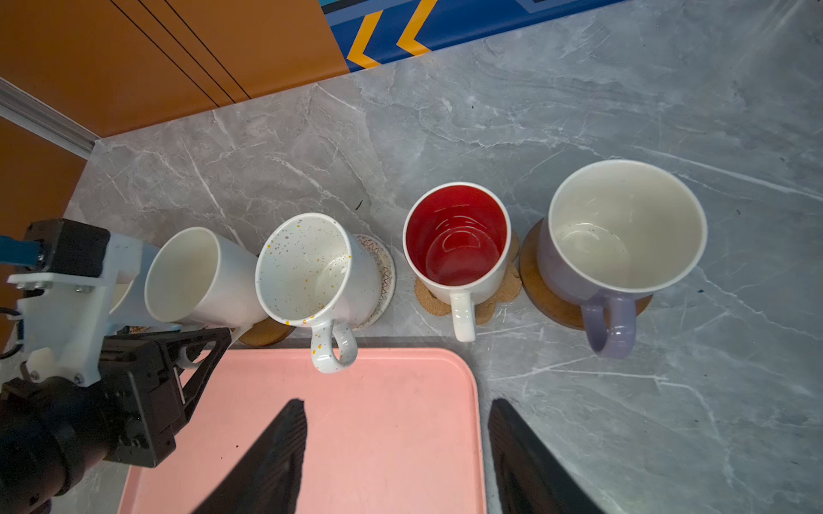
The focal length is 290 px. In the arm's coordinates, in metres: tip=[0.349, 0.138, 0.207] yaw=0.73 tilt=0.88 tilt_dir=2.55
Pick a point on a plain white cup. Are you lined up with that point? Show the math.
Plain white cup: at (191, 276)
Spot straight below the gripper: (458, 386)
Error right in the image ≈ -0.250 m
Error up in the image ≈ 0.097 m
Image right, in the arm's axes = (cos(yaw), sin(yaw)) = (cos(0.73), sin(0.73)) = (0.745, 0.667)
Image up, in the arm's axes = (-sin(yaw), cos(yaw)) = (-0.667, 0.745)
Move = error right · image right + error up · image up = -0.250 · (0.745, 0.667) + 0.097 · (-0.667, 0.745) = (-0.251, -0.094) m
New position = tip + move = (0.349, 0.138) + (-0.251, -0.094) = (0.098, 0.044) m
Distance to move = √((-0.251)² + (-0.094)²) = 0.268 m
Lined up (within 0.02 m)? 0.268 ≥ 0.02, so no
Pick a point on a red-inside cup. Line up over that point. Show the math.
Red-inside cup: at (456, 240)
Spot straight below the gripper: (458, 386)
Error right in the image ≈ 0.009 m
Error up in the image ≈ 0.132 m
Image right, in the arm's axes = (cos(yaw), sin(yaw)) = (cos(0.73), sin(0.73)) = (0.745, 0.667)
Image up, in the arm's axes = (-sin(yaw), cos(yaw)) = (-0.667, 0.745)
Move = error right · image right + error up · image up = 0.009 · (0.745, 0.667) + 0.132 · (-0.667, 0.745) = (-0.081, 0.104) m
New position = tip + move = (0.349, 0.138) + (-0.081, 0.104) = (0.268, 0.242) m
Distance to move = √((-0.081)² + 0.104²) = 0.132 m
Already lined up (within 0.02 m)? 0.132 ≥ 0.02, so no
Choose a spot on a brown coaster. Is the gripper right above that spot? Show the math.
Brown coaster: at (533, 294)
Spot straight below the gripper: (458, 386)
Error right in the image ≈ 0.076 m
Error up in the image ≈ 0.074 m
Image right, in the arm's axes = (cos(yaw), sin(yaw)) = (cos(0.73), sin(0.73)) = (0.745, 0.667)
Image up, in the arm's axes = (-sin(yaw), cos(yaw)) = (-0.667, 0.745)
Move = error right · image right + error up · image up = 0.076 · (0.745, 0.667) + 0.074 · (-0.667, 0.745) = (0.007, 0.106) m
New position = tip + move = (0.349, 0.138) + (0.007, 0.106) = (0.356, 0.244) m
Distance to move = √(0.007² + 0.106²) = 0.106 m
Lined up (within 0.02 m)? 0.106 ≥ 0.02, so no
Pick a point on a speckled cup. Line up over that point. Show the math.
Speckled cup: at (307, 267)
Spot straight below the gripper: (458, 386)
Error right in the image ≈ -0.147 m
Error up in the image ≈ 0.110 m
Image right, in the arm's axes = (cos(yaw), sin(yaw)) = (cos(0.73), sin(0.73)) = (0.745, 0.667)
Image up, in the arm's axes = (-sin(yaw), cos(yaw)) = (-0.667, 0.745)
Move = error right · image right + error up · image up = -0.147 · (0.745, 0.667) + 0.110 · (-0.667, 0.745) = (-0.183, -0.016) m
New position = tip + move = (0.349, 0.138) + (-0.183, -0.016) = (0.166, 0.122) m
Distance to move = √((-0.183)² + (-0.016)²) = 0.184 m
Already lined up (within 0.02 m)? 0.184 ≥ 0.02, so no
